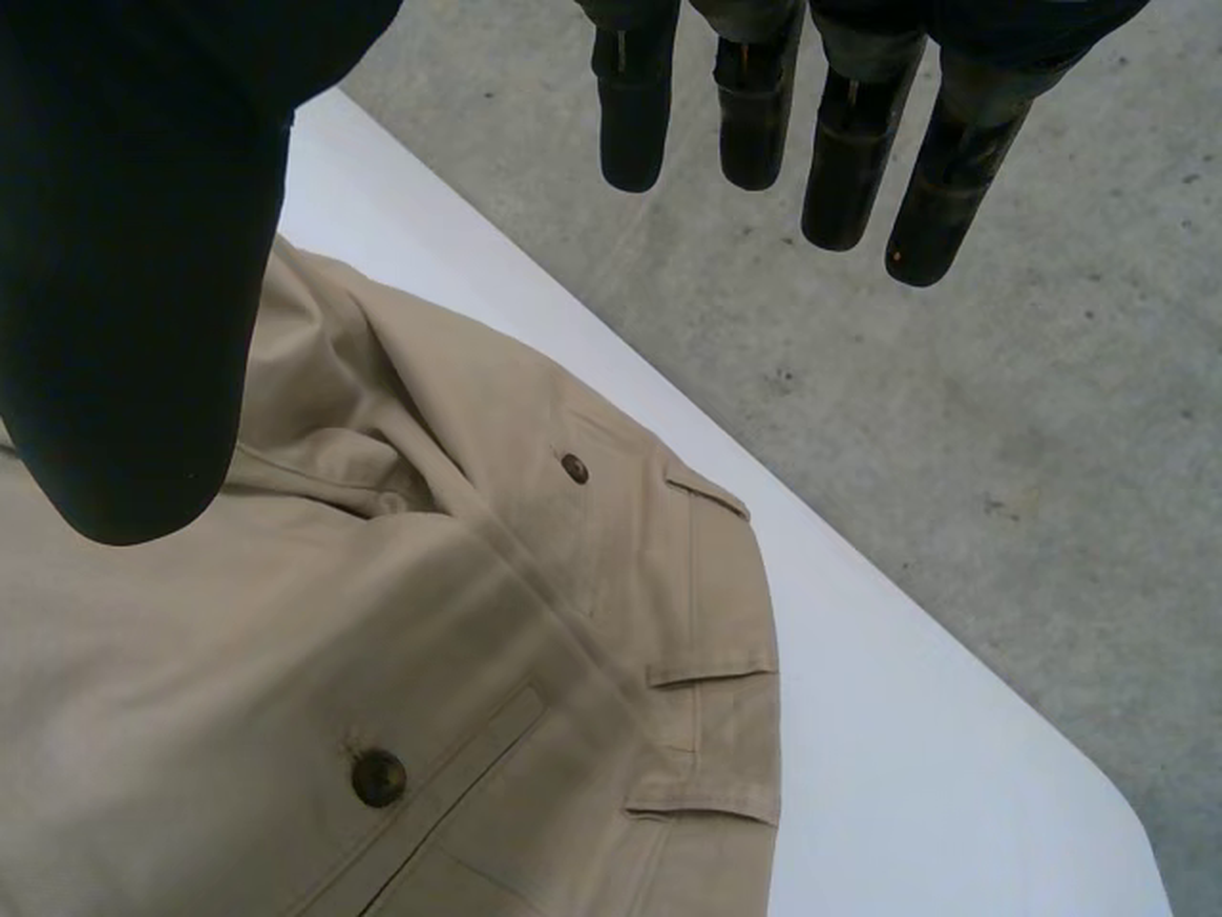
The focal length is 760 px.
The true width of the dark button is 0.016 m.
